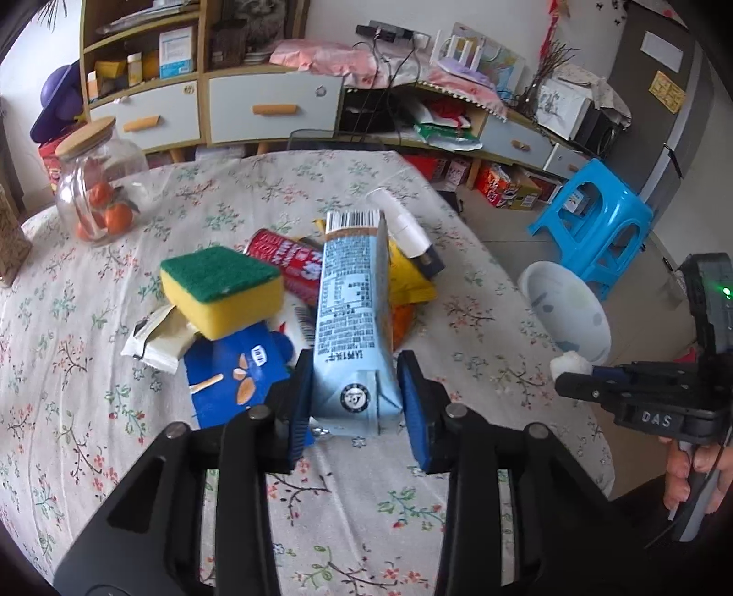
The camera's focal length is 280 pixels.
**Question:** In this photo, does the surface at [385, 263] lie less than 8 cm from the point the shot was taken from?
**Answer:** No

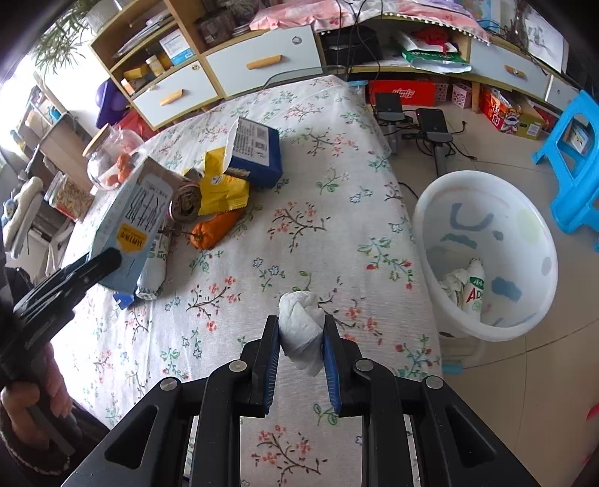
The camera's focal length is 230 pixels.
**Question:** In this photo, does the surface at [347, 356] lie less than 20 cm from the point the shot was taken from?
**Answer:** Yes

